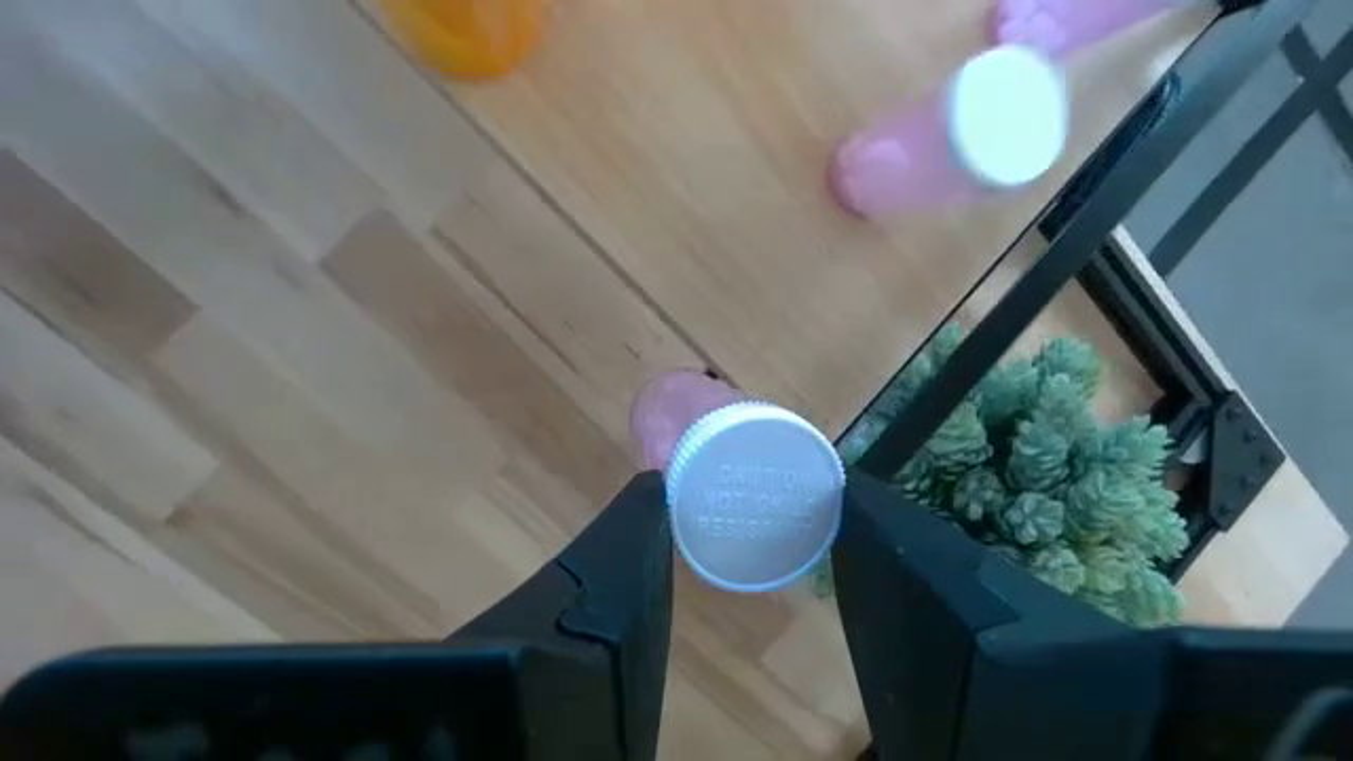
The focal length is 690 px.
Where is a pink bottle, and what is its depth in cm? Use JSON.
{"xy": [975, 140], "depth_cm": 13.4}
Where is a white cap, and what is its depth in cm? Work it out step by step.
Location: (753, 468)
Edge pixels: (755, 402), (755, 590)
Apparent size = 590 - 402 = 188 px
True size ≈ 2.7 cm
Depth = focal length × true size / apparent size = 690 × 2.7 / 188 = 9.9 cm
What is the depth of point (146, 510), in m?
0.28
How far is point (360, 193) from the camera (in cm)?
29.5
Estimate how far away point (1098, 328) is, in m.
0.39
